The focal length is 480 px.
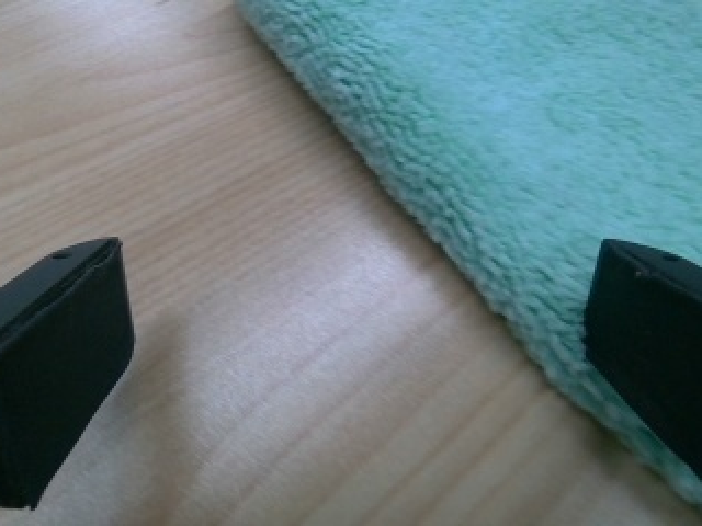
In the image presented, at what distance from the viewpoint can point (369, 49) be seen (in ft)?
0.382

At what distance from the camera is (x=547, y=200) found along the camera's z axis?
4.23 inches

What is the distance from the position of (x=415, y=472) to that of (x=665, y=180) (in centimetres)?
9.1

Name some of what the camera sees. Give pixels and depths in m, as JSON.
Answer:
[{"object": "towel", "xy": [567, 143], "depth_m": 0.121}]

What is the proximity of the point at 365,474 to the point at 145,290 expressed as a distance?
64mm

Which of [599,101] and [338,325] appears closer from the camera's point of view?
[338,325]

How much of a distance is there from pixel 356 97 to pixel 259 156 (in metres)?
0.031

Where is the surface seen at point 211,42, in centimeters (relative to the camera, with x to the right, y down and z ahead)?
(-4.3, -6.9, 14.5)

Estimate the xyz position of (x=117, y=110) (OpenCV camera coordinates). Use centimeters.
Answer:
(-6.6, -4.3, 13.1)

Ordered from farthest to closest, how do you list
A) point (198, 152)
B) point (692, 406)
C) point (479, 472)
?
point (198, 152) → point (479, 472) → point (692, 406)

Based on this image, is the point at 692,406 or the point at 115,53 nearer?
the point at 692,406

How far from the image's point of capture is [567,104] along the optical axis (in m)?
0.130

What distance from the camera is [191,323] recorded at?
0.106 metres

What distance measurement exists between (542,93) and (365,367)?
0.291ft

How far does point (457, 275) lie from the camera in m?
0.110

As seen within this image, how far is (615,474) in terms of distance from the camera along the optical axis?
0.325 ft

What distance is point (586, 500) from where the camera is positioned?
9.7 cm

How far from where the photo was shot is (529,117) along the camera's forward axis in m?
0.125
